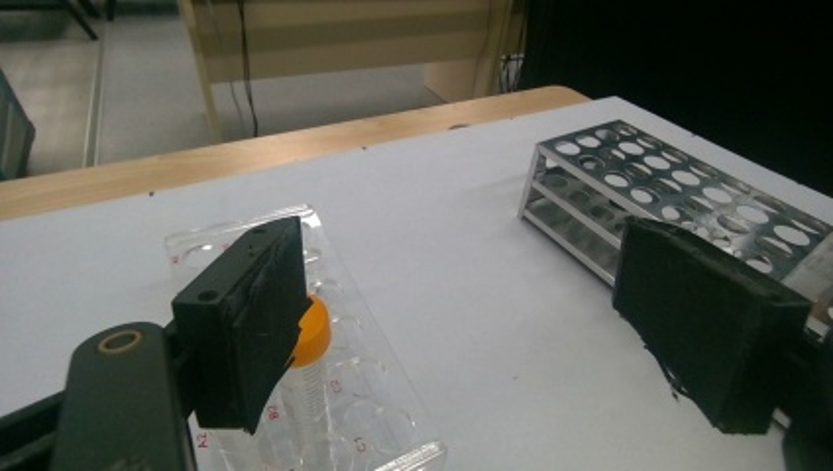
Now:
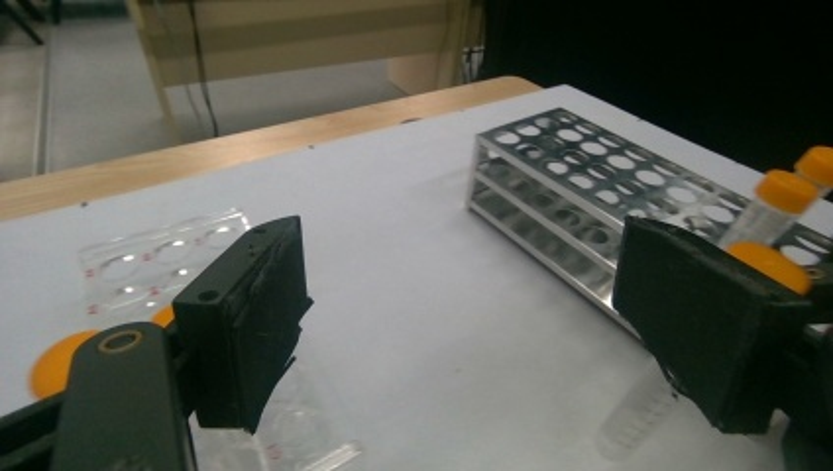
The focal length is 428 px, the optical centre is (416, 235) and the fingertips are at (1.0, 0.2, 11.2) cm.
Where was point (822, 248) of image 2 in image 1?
out of view
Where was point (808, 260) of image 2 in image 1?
out of view
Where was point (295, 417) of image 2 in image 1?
[376, 412]
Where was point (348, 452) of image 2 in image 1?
[434, 450]
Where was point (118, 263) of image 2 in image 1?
[198, 252]
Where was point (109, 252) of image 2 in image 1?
[190, 240]
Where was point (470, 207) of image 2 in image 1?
[523, 215]
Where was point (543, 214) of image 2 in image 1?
[602, 226]
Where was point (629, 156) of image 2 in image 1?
[694, 172]
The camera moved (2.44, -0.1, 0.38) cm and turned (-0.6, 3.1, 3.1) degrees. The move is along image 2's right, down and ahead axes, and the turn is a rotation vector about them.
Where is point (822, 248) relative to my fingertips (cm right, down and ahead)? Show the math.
In image 1: out of view, so can't triangulate
Estimated depth ≈ 24.4 cm
Right of the camera ≈ 23.4 cm
Down from the camera ≈ 0.7 cm
Offset = (right, down, depth) − fingertips = (23.4, 0.7, 24.4) − (1.0, 0.2, 11.2) = (22.4, 0.5, 13.2) cm
Between the fingers? no
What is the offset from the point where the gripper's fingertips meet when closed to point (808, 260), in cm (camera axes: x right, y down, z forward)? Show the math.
In image 1: out of view, so can't triangulate
Estimated depth ≈ 23.5 cm
Right of the camera ≈ 21.7 cm
Down from the camera ≈ 1.3 cm
Offset = (right, down, depth) − fingertips = (21.7, 1.3, 23.5) − (1.0, 0.2, 11.2) = (20.7, 1.1, 12.3) cm
Between the fingers? no
